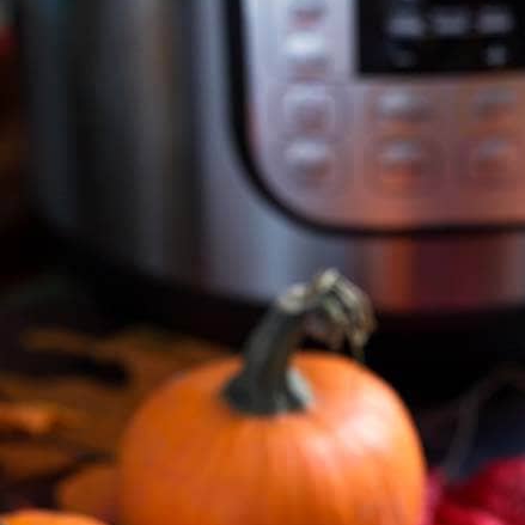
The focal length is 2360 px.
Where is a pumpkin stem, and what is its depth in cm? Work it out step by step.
Location: (286, 335)
Endpoints: (236, 408), (353, 284)
Size in the image = sqrt((353 - 236)^2 + (408 - 284)^2) = 170 px
Physical size: about 4.5 cm
Depth = focal length * physical size / size in the image = 2360 * 4.5 / 170 = 62.5 cm
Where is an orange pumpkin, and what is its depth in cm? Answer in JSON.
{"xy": [274, 455], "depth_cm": 62.7}
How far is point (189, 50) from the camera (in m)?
0.680
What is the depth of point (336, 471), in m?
0.631
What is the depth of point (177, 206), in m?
0.711
